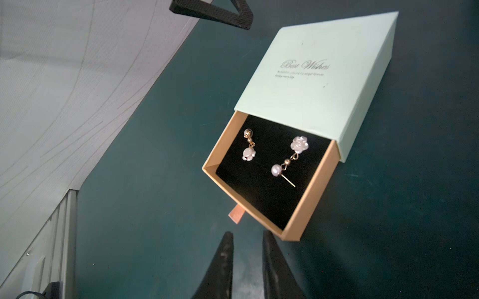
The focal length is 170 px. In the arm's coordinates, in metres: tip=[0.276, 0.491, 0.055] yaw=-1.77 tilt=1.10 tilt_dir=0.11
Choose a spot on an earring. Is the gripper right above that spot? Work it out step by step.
Earring: at (248, 153)
Where the gripper would land: (276, 248)
Offset right in the picture ~ -0.007 m
Offset up in the picture ~ 0.066 m
Picture right, in the arm's axes = (cos(yaw), sin(yaw)) = (cos(-1.77), sin(-1.77)) = (-0.198, -0.980)
Picture up, in the arm's axes = (-sin(yaw), cos(yaw)) = (0.980, -0.198)
Move = offset right * picture right + offset up * picture up = -0.007 * (-0.198, -0.980) + 0.066 * (0.980, -0.198) = (0.066, -0.006) m
New position = tip + move = (0.276, 0.491) + (0.066, -0.006) = (0.342, 0.485) m
Length of the move = sqrt(0.066**2 + (-0.006)**2) = 0.066 m
Lined up (within 0.02 m)? 0.066 >= 0.02, so no
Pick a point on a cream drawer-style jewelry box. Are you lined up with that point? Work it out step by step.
Cream drawer-style jewelry box: at (311, 87)
Where the gripper would land: (276, 248)
Offset right in the picture ~ 0.053 m
Offset up in the picture ~ 0.090 m
Picture right, in the arm's axes = (cos(yaw), sin(yaw)) = (cos(-1.77), sin(-1.77)) = (-0.198, -0.980)
Picture up, in the arm's axes = (-sin(yaw), cos(yaw)) = (0.980, -0.198)
Move = offset right * picture right + offset up * picture up = 0.053 * (-0.198, -0.980) + 0.090 * (0.980, -0.198) = (0.078, -0.070) m
New position = tip + move = (0.276, 0.491) + (0.078, -0.070) = (0.354, 0.421) m
Length of the move = sqrt(0.078**2 + (-0.070)**2) = 0.105 m
Lined up (within 0.02 m)? 0.105 >= 0.02, so no
